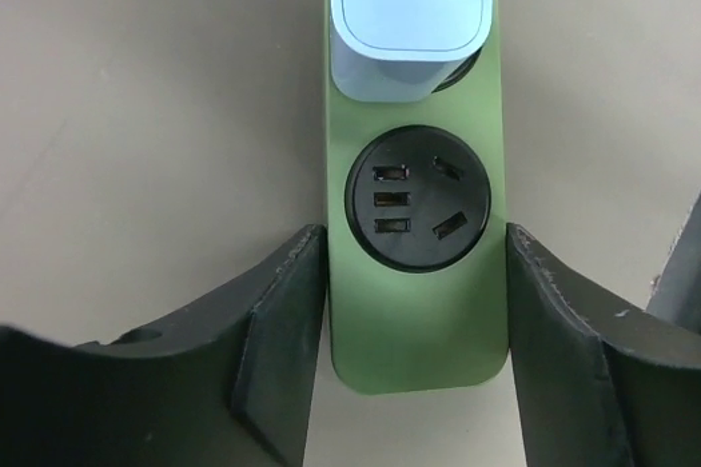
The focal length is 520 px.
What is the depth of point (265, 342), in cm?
9.0
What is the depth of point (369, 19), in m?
0.087
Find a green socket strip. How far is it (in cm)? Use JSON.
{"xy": [409, 331], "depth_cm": 13.0}
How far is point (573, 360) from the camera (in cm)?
7.9
